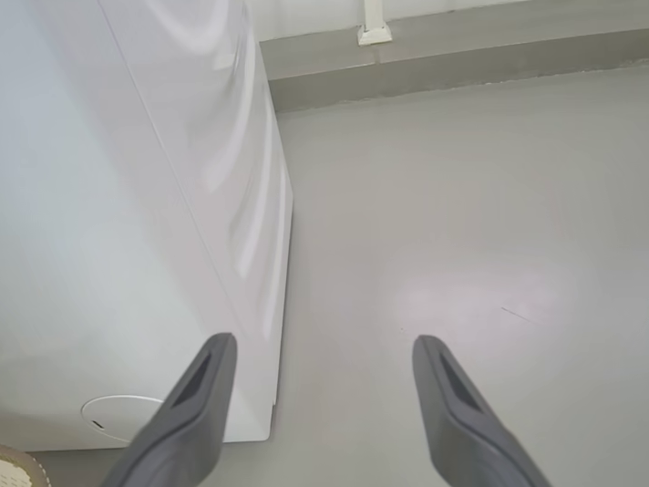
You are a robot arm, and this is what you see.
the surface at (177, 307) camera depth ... 28.2 cm
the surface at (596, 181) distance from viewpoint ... 67.7 cm
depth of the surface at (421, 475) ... 39.7 cm
